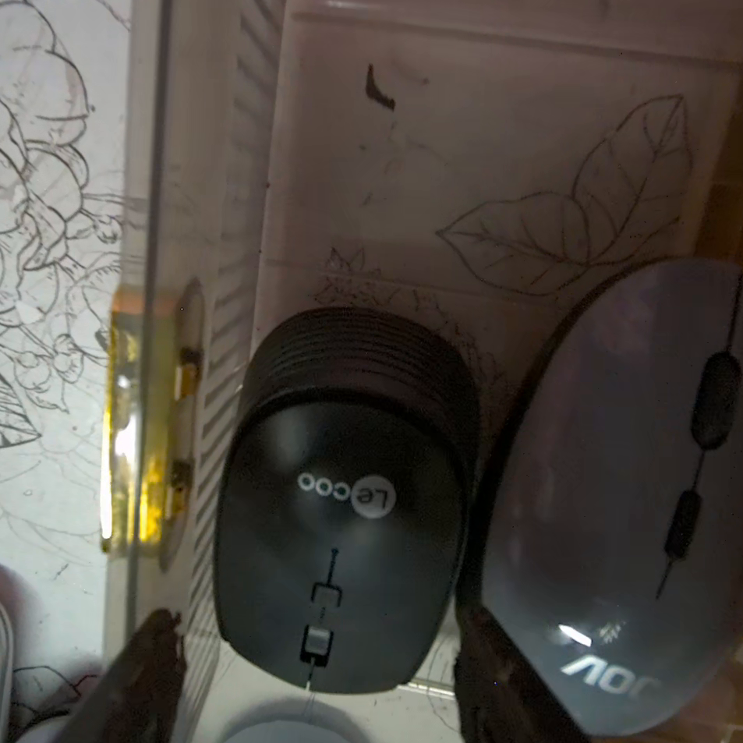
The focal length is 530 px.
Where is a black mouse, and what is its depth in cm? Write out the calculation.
Position in the image: (343, 501)
Opposite edges: (224, 478), (466, 522)
Size in the image = √((466 − 224)² + (522 − 478)²) = 246 px
True size ≈ 5.2 cm
Depth = focal length × true size ÷ size in the image = 530 × 5.2 ÷ 246 = 11.2 cm
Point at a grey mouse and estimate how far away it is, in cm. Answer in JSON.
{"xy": [650, 465], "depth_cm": 10.6}
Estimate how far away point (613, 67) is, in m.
0.131
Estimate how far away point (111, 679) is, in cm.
7.6
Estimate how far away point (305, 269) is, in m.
0.146
